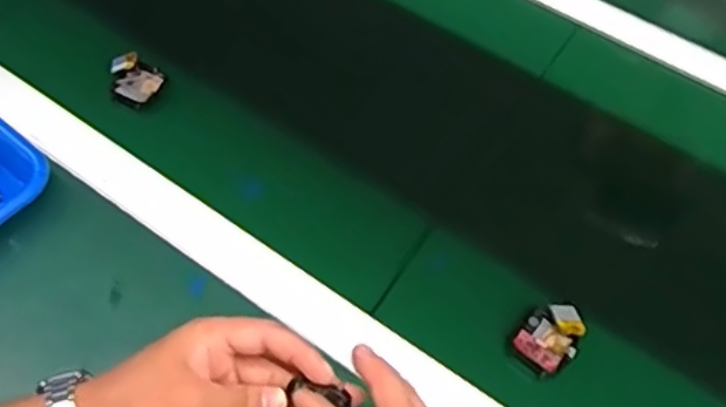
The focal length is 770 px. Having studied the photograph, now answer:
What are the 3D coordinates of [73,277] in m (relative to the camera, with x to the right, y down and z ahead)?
(-0.194, 0.049, 0.493)

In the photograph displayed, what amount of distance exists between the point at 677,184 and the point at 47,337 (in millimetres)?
852

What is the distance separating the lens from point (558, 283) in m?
1.146

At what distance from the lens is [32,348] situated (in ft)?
1.526

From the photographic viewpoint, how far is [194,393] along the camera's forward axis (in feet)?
1.289

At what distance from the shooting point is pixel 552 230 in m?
1.162

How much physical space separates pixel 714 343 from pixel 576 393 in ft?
2.037

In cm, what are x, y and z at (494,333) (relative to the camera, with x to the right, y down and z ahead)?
(8.5, 8.7, 54.3)

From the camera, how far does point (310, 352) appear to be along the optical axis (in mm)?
415

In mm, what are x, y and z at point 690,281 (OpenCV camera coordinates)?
(413, 97, 1067)

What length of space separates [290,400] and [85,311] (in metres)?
0.161

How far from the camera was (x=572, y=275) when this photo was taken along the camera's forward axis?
1.139 m

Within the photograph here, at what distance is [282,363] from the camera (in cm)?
41.9

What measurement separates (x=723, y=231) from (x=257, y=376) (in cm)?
78.9

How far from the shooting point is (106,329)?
1.623ft

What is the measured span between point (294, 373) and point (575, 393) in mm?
206

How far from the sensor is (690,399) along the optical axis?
0.554m
